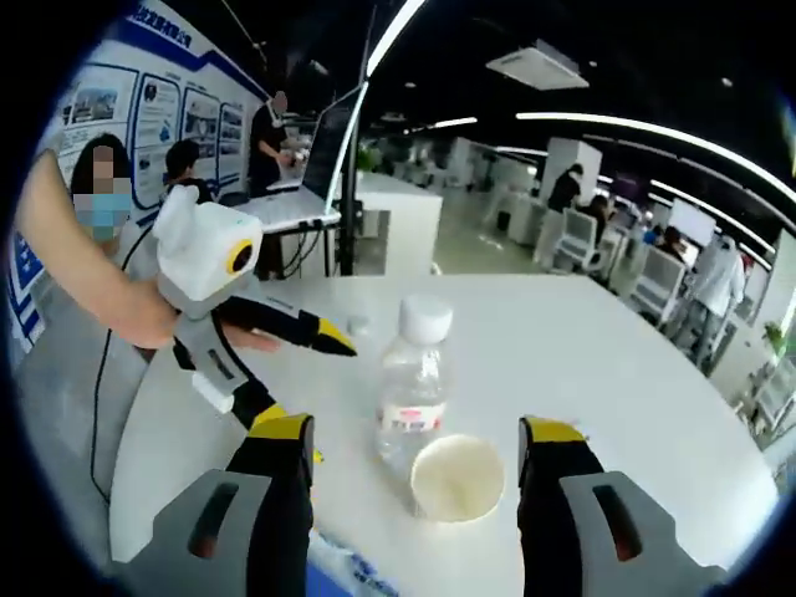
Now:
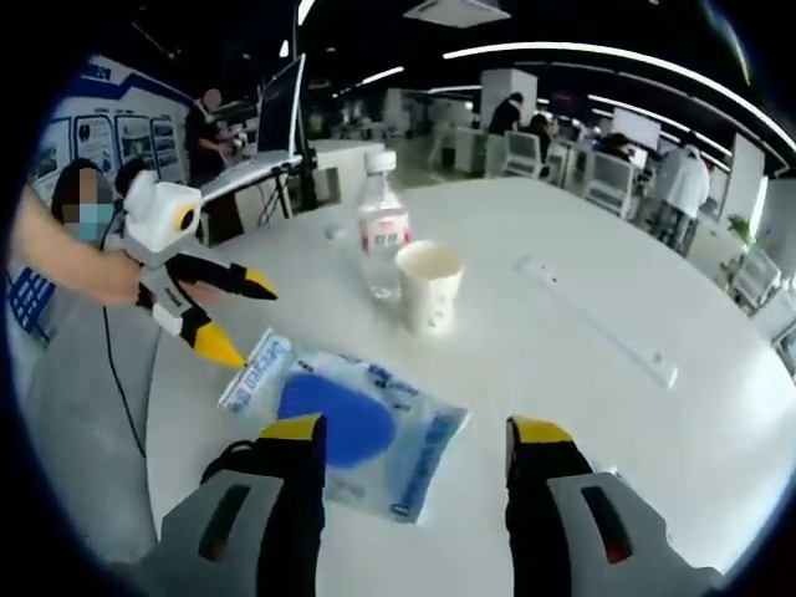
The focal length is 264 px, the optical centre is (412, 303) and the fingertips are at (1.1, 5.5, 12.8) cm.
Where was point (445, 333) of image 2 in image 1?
[453, 529]
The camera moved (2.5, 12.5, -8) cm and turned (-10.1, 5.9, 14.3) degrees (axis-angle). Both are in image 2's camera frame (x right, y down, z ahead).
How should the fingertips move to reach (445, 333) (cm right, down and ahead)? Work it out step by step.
In image 1: (453, 529)
Lens distortion: too large to triangulate
Depth by eye ≈ 28.6 cm
Right of the camera = (x − centre x) × depth / focal length = (445 − 412) × 28.6 / 264 = 3.6 cm
Down from the camera = (y − centre y) × depth / focal length = (333 − 303) × 28.6 / 264 = 3.2 cm
From the fingertips = (right, down, depth) − fingertips = (3.6, 3.2, 28.6) − (1.1, 5.5, 12.8) = (2.5, -2.3, 15.8) cm
Is that point where the fingertips would close? no
